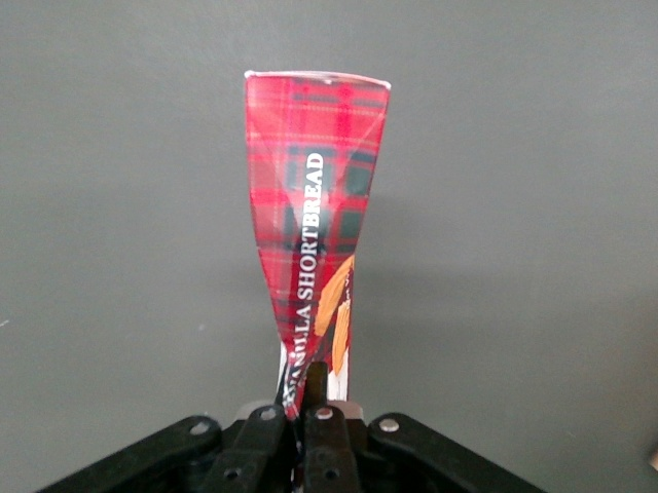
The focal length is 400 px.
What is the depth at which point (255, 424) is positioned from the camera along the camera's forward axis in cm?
11.2

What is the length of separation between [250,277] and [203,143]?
0.487 ft

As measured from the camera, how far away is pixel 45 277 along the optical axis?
0.423 meters

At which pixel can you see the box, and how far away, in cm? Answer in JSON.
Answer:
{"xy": [313, 204], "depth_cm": 10.9}

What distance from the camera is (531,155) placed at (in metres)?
0.423

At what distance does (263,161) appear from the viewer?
4.28 inches

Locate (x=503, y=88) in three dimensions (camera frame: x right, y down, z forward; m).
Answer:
(0.175, -0.167, 0.405)

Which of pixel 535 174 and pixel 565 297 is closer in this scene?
pixel 535 174

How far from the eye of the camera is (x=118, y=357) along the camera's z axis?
1.479ft

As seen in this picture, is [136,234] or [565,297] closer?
[136,234]

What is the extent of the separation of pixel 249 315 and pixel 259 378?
0.262 feet

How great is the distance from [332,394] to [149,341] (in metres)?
0.361

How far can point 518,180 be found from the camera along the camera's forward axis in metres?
0.429

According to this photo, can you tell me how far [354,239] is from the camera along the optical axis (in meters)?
0.115

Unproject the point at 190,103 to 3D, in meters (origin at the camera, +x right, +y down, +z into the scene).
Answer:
(-0.139, -0.146, 0.391)

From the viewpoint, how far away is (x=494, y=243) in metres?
0.445

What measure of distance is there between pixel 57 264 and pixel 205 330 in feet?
0.555
